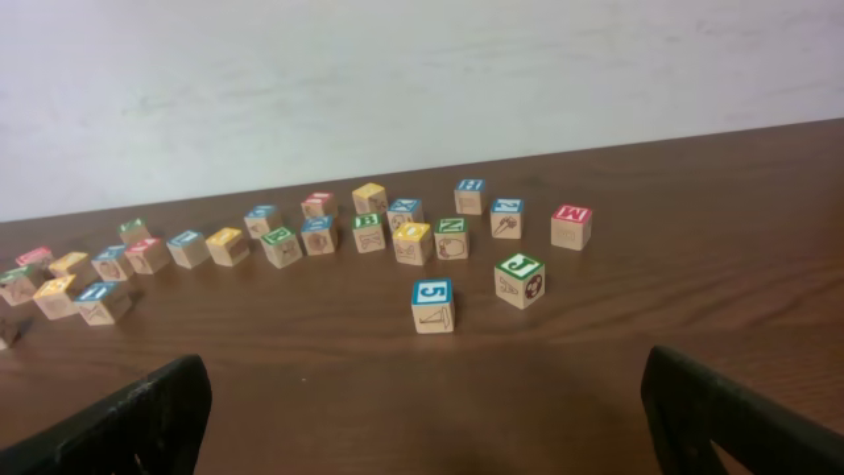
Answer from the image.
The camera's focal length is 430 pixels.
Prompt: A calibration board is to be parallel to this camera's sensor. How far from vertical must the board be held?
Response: About 32°.

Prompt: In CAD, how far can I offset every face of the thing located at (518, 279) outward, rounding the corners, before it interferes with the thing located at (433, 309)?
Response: About 4.0 cm.

